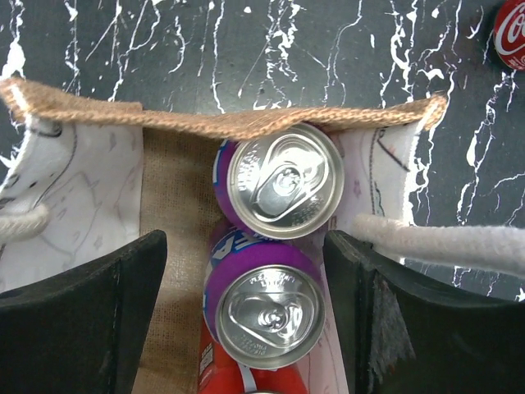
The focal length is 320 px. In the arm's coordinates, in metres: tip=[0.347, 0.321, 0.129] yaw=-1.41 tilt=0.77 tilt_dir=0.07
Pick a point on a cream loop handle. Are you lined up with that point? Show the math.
Cream loop handle: pixel (17, 226)
Going straight down, the gripper lands at: (245, 235)
Offset right in the image ~ -0.077 m
Offset up in the image ~ 0.012 m
Image right, in the arm's axes = (cos(yaw), sin(yaw)) = (cos(-1.41), sin(-1.41)) = (0.160, -0.987)
Image up, in the arm's axes = (-sin(yaw), cos(yaw)) = (0.987, 0.160)
Move = offset right * image right + offset up * image up = -0.077 * (0.160, -0.987) + 0.012 * (0.987, 0.160) = (0.000, 0.078) m
Goal = tip + move = (0.347, 0.321) + (0.000, 0.078) = (0.347, 0.399) m
Length of the move = sqrt(0.000**2 + 0.078**2) = 0.078 m
Lined up (within 0.02 m)? 0.078 >= 0.02, so no
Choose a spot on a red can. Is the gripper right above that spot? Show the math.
Red can: pixel (509, 26)
Going straight down, the gripper lands at: (245, 235)
Offset right in the image ~ 0.212 m
Offset up in the image ~ 0.140 m
Image right, in the arm's axes = (cos(yaw), sin(yaw)) = (cos(-1.41), sin(-1.41)) = (0.160, -0.987)
Image up, in the arm's axes = (-sin(yaw), cos(yaw)) = (0.987, 0.160)
Move = offset right * image right + offset up * image up = 0.212 * (0.160, -0.987) + 0.140 * (0.987, 0.160) = (0.172, -0.187) m
Goal = tip + move = (0.347, 0.321) + (0.172, -0.187) = (0.519, 0.134) m
Length of the move = sqrt(0.172**2 + (-0.187)**2) = 0.254 m
Lined up (within 0.02 m)? 0.254 >= 0.02, so no
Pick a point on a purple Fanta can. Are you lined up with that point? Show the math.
Purple Fanta can: pixel (263, 303)
Going straight down, the gripper lands at: (245, 235)
Offset right in the image ~ 0.008 m
Offset up in the image ~ -0.032 m
Image right, in the arm's axes = (cos(yaw), sin(yaw)) = (cos(-1.41), sin(-1.41)) = (0.160, -0.987)
Image up, in the arm's axes = (-sin(yaw), cos(yaw)) = (0.987, 0.160)
Move = offset right * image right + offset up * image up = 0.008 * (0.160, -0.987) + (-0.032) * (0.987, 0.160) = (-0.030, -0.013) m
Goal = tip + move = (0.347, 0.321) + (-0.030, -0.013) = (0.317, 0.308) m
Length of the move = sqrt((-0.030)**2 + (-0.013)**2) = 0.033 m
Lined up (within 0.02 m)? 0.033 >= 0.02, so no
